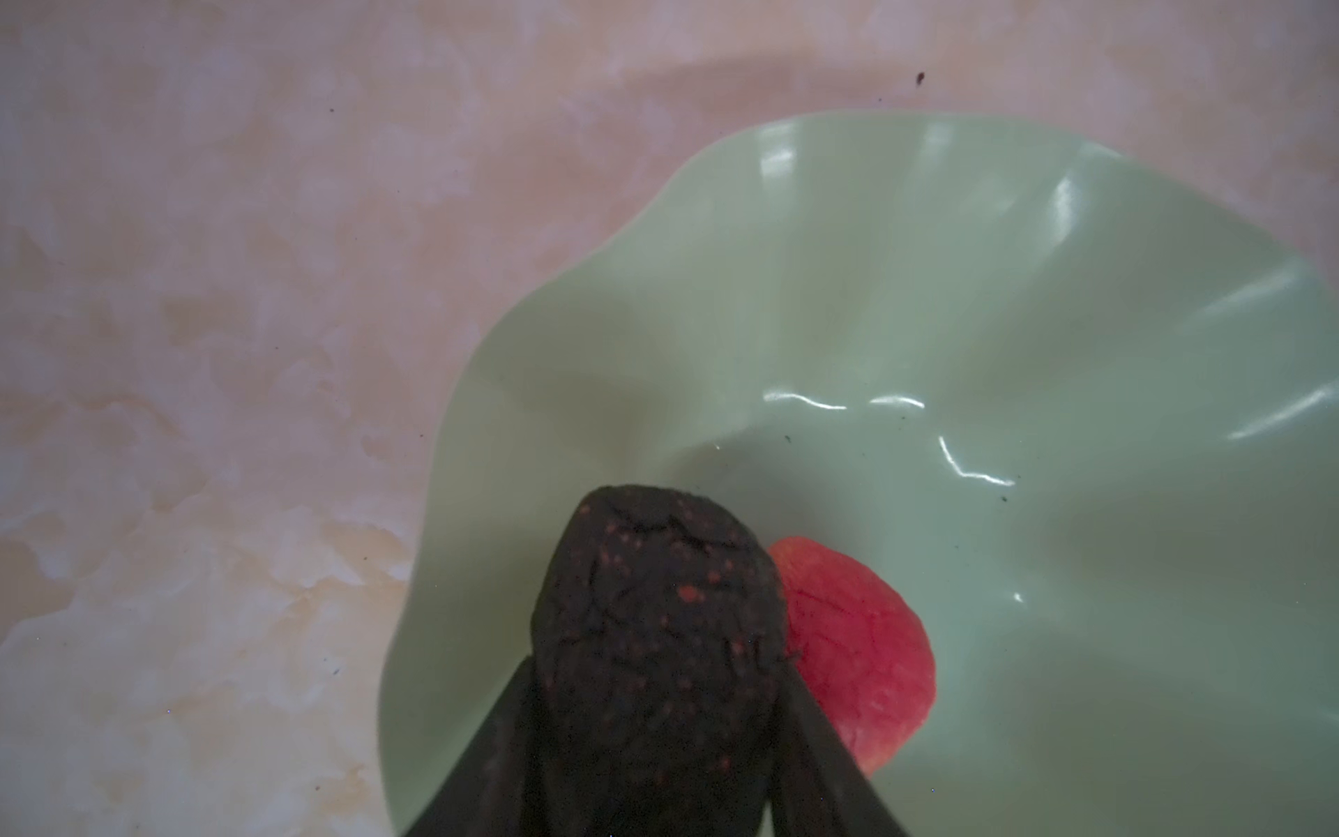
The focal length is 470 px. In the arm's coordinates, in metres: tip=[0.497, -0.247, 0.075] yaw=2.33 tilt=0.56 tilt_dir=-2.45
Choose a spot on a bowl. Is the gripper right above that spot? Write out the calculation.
Bowl: pixel (918, 333)
Where the gripper would land: (649, 689)
Offset right in the picture ≈ 0.079 m
Offset up in the picture ≈ 0.078 m
Picture right, in the arm's axes = (cos(yaw), sin(yaw)) = (cos(2.33), sin(2.33)) = (-0.688, 0.725)
Picture up, in the arm's axes = (-sin(yaw), cos(yaw)) = (-0.725, -0.688)
Move = offset right · picture right + offset up · picture up = 0.079 · (-0.688, 0.725) + 0.078 · (-0.725, -0.688) = (-0.111, 0.004) m
Goal = tip + move = (0.497, -0.247) + (-0.111, 0.004) = (0.386, -0.243) m
Length of the move = √((-0.111)² + 0.004²) = 0.111 m
Lined up (within 0.02 m)? 0.111 ≥ 0.02, so no
